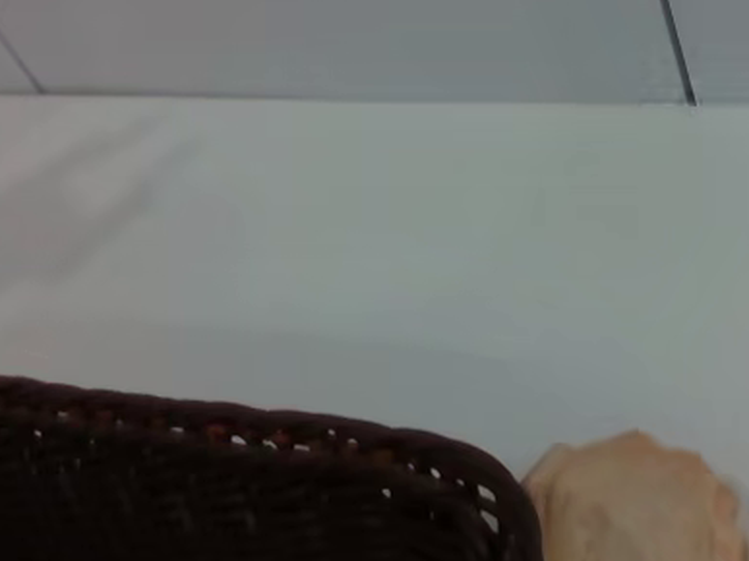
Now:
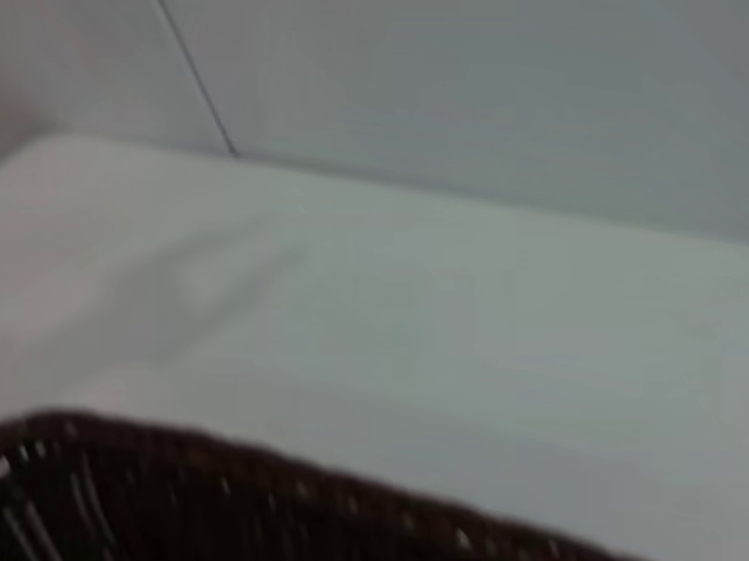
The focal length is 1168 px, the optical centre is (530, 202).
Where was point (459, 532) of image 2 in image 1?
[235, 436]
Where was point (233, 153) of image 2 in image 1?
[41, 92]
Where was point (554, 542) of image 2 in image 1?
[331, 428]
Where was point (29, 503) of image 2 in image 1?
out of view
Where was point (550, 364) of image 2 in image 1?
[379, 261]
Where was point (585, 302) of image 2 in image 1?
[413, 193]
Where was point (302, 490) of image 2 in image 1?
[67, 417]
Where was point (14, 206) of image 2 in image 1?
out of view
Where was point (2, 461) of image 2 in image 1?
out of view
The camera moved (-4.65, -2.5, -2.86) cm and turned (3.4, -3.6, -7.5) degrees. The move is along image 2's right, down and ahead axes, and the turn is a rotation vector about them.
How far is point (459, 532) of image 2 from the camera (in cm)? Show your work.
Same point in image 1: (235, 436)
Lens distortion: small
Without the rotation = (235, 436) rotated by (-3.4, 3.6, 7.5) degrees = (276, 469)
Disparity in x = 276 − 459 = -183 px
Pixels from centre = 276 − 530 = -254 px
Depth = (focal length × move right − pixels from centre × move ahead) ÷ disparity = (1168 × (-4.65) − (-254) × (-2.86)) ÷ (-183) = (-5431.2 − 726.44) ÷ (-183) = -6157.64 ÷ (-183) = 33.6 cm
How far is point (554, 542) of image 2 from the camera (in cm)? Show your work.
Same point in image 1: (331, 428)
Lens distortion: small
Without the rotation = (331, 428) rotated by (-3.4, 3.6, 7.5) degrees = (371, 475)
Disparity in x = 371 − 554 = -183 px
Pixels from centre = 371 − 530 = -159 px
Depth = (focal length × move right − pixels from centre × move ahead) ÷ disparity = (1168 × (-4.65) − (-159) × (-2.86)) ÷ (-183) = (-5431.2 − 454.74) ÷ (-183) = -5885.94 ÷ (-183) = 32.2 cm
